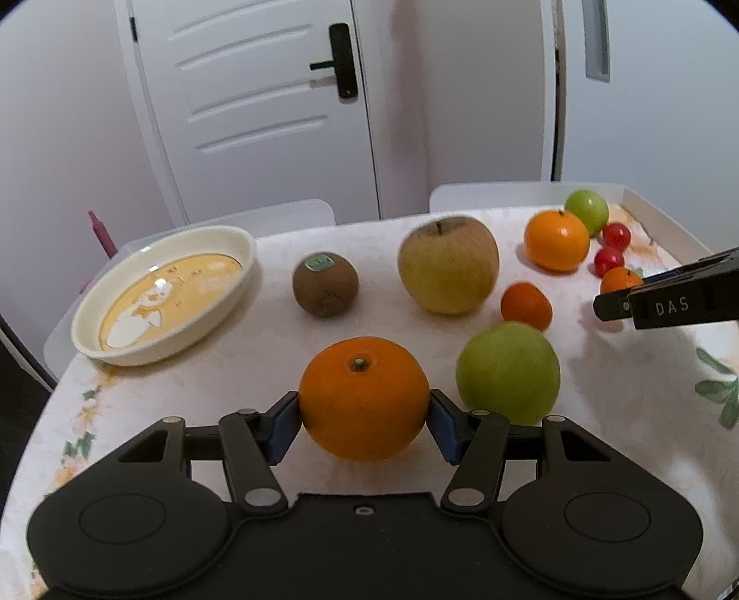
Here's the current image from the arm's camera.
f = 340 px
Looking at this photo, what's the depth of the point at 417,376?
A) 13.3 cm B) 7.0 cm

A

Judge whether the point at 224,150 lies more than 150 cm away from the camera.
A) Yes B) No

B

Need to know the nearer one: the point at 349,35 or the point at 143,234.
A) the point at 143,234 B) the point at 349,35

B

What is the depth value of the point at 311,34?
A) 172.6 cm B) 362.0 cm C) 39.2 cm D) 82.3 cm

D

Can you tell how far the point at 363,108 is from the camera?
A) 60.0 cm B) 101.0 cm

B

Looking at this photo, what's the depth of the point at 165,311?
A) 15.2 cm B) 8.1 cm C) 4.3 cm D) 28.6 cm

D

